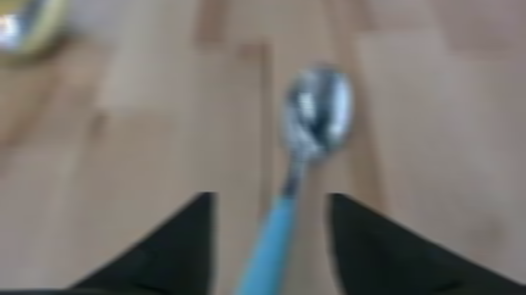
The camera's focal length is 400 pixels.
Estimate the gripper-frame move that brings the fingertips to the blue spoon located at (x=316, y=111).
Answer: Roughly 2.3 centimeters to the right, 1.0 centimeters up and 6.4 centimeters forward.
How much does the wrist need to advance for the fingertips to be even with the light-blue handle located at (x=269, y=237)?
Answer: Roughly 2.5 centimeters.
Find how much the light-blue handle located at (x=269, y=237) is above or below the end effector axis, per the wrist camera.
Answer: I'd say 2.6 centimeters down.
